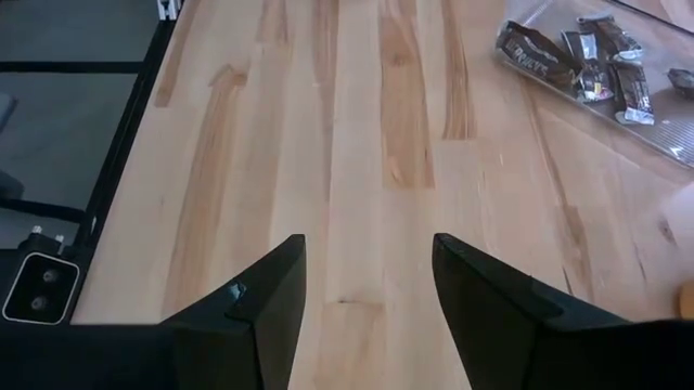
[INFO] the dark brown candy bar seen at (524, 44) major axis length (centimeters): 8.0
